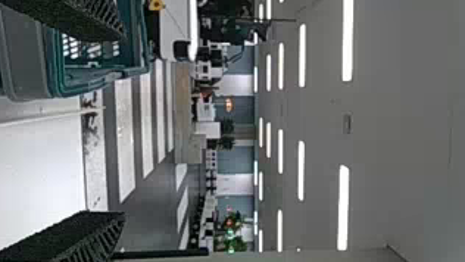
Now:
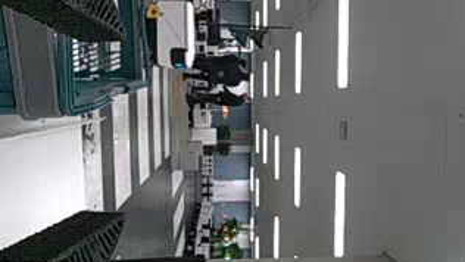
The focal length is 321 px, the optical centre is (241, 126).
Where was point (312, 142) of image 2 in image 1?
[316, 135]
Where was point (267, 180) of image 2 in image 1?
[270, 174]
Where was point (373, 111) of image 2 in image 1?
[377, 104]
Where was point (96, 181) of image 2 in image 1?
[99, 174]
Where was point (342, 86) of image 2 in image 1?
[346, 79]
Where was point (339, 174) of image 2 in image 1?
[343, 168]
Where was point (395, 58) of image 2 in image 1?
[400, 50]
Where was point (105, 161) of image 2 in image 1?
[108, 153]
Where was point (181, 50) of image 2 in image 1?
[184, 43]
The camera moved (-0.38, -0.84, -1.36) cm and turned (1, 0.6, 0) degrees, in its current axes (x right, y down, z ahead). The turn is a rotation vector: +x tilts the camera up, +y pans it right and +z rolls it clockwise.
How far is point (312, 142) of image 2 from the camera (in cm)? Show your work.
Same point in image 1: (316, 135)
Lens distortion: small
Corrected for the turn = (316, 135) rotated by (-1, -0.6, 0) degrees = (313, 141)
Shift in x = 313 − 312 = 1 px, too small to triangulate
Estimated depth ≈ 572.5 cm
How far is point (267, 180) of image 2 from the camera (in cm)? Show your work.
Same point in image 1: (270, 174)
Lens distortion: small
Corrected for the turn = (270, 174) rotated by (-1, -0.6, 0) degrees = (267, 180)
Shift in x = 267 − 267 = 0 px, too small to triangulate
Estimated depth ≈ 1029.0 cm
